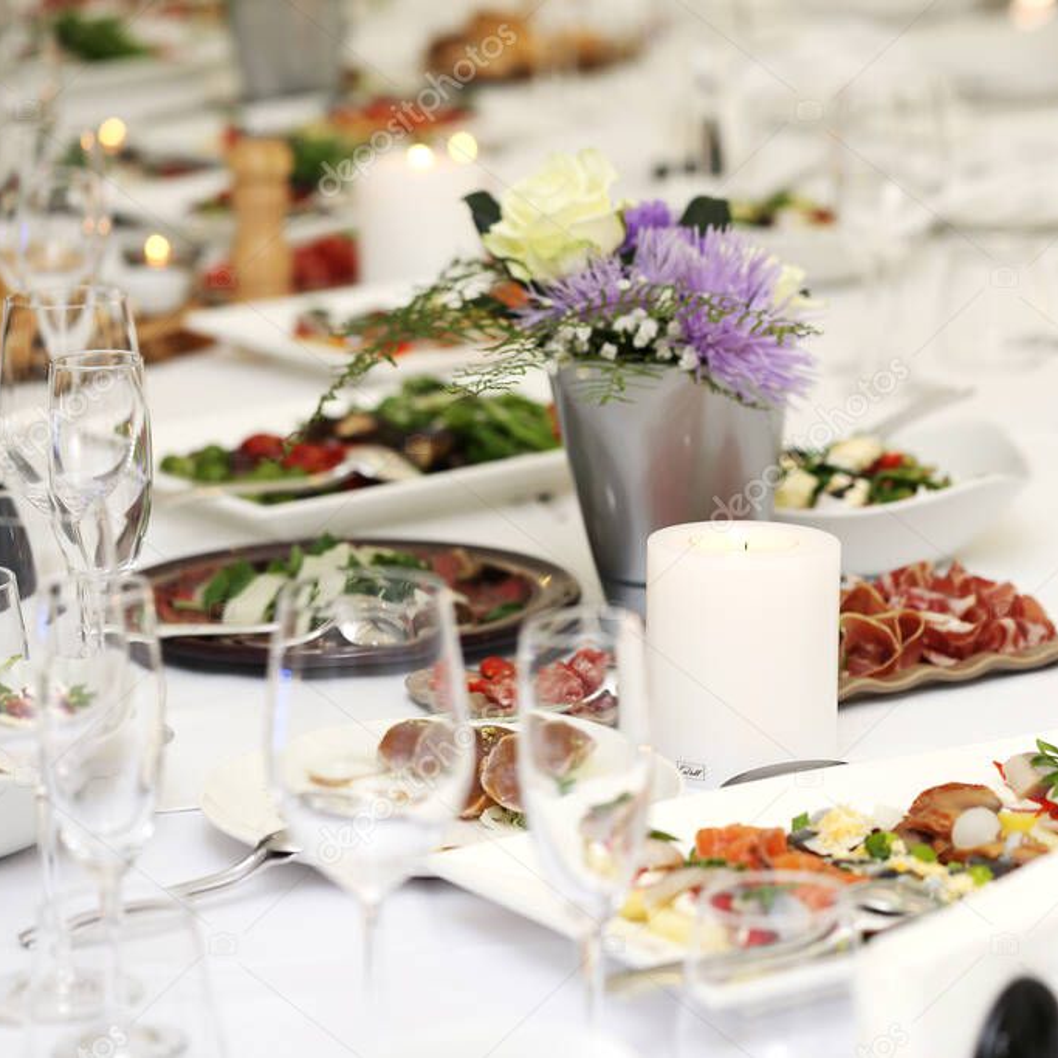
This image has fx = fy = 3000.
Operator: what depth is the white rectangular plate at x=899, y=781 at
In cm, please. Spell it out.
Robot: one hundred twenty centimetres
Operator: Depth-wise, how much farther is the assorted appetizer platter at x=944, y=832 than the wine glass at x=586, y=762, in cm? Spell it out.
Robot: sixteen centimetres
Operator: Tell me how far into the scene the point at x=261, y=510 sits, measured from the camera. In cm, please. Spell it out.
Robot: one hundred fifty-eight centimetres
